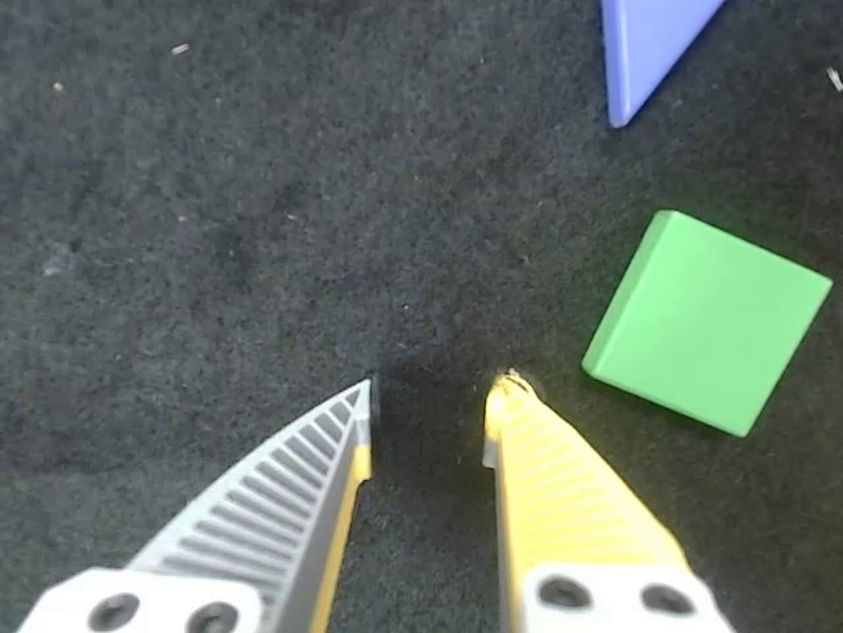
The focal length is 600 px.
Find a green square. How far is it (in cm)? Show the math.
Pixel: (705, 323)
Opposite edges: (668, 408), (745, 240)
Span in pixels = sqrt((745 - 668)**2 + (408 - 240)**2) = 185 px
Physical span ~ 3.9 cm
Depth = focal length * physical span / span in pixels = 600 * 3.9 / 185 = 12.6 cm
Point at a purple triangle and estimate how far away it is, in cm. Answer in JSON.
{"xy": [652, 45], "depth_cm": 11.9}
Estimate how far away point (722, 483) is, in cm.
14.3
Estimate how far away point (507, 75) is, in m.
0.125
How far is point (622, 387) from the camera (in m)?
0.132
